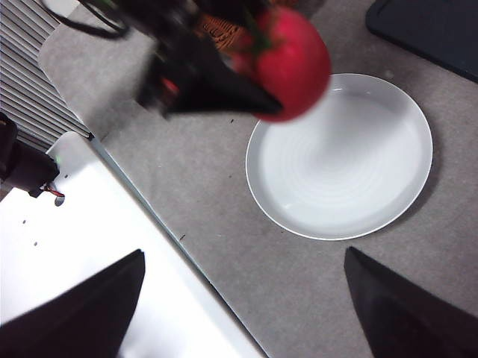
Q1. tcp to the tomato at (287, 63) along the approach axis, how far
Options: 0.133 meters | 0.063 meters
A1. 0.133 meters

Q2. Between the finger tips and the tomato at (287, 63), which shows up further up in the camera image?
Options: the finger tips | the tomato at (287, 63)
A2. the tomato at (287, 63)

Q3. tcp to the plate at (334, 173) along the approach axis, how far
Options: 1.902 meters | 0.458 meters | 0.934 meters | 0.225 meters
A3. 0.225 meters

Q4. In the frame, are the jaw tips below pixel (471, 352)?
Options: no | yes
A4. no

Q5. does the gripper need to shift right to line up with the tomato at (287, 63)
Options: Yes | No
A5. Yes

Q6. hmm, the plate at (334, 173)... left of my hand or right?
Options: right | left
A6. right

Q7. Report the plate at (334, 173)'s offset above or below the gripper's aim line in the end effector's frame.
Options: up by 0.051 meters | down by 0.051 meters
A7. down by 0.051 meters

